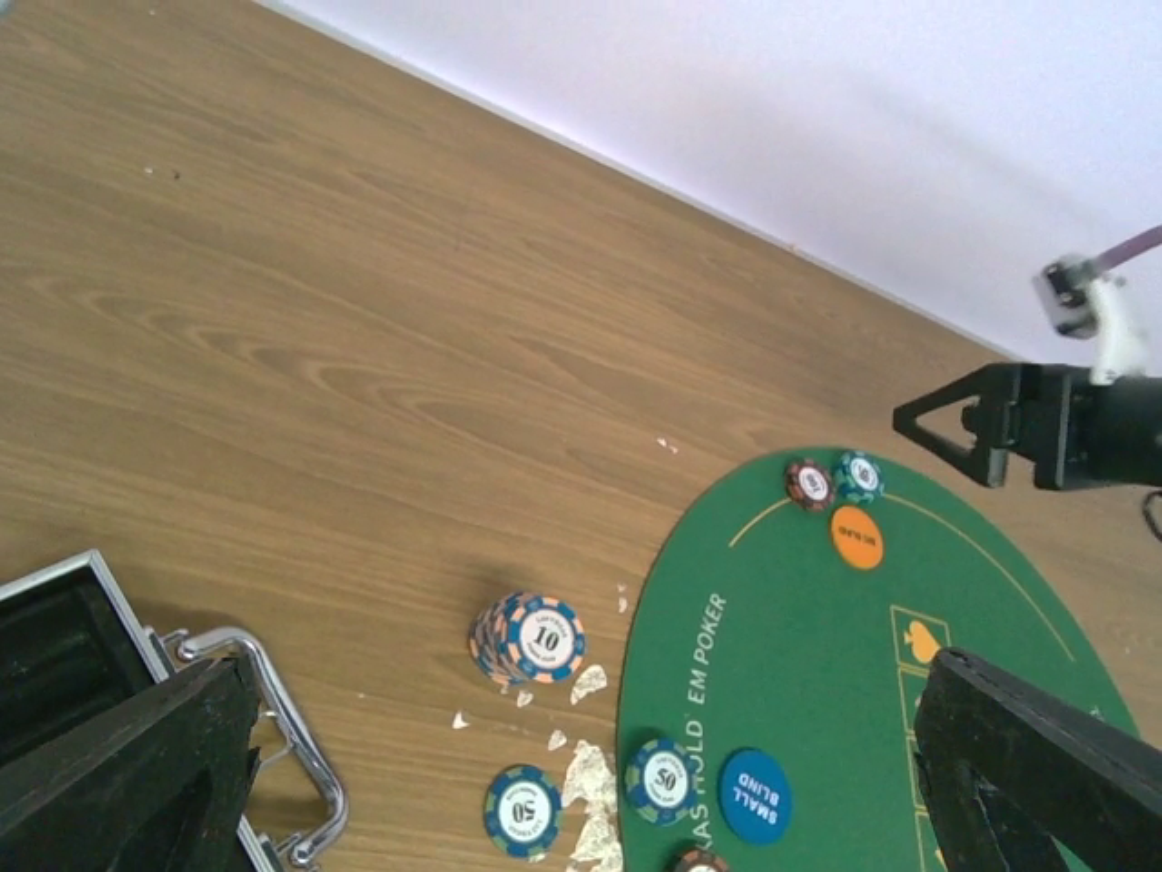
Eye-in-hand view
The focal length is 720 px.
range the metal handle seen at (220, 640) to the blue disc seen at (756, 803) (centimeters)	29.3
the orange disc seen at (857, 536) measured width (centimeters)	5.0
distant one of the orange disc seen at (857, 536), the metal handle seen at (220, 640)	orange disc
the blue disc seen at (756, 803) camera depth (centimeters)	39.4
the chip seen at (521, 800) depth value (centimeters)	34.5
